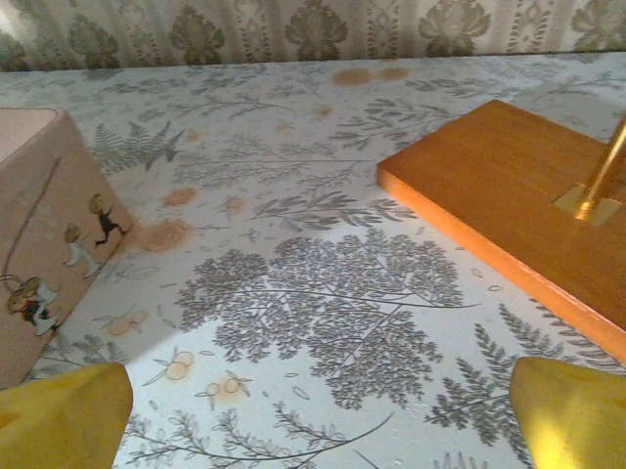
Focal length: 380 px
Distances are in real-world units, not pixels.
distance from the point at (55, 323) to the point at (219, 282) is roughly 3.6 inches
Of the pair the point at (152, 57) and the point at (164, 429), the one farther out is the point at (152, 57).
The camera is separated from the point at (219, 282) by 8.8 inches.
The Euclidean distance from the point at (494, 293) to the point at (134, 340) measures 7.6 inches.
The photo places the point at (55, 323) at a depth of 8.2 inches.
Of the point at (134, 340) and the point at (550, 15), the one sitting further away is the point at (550, 15).
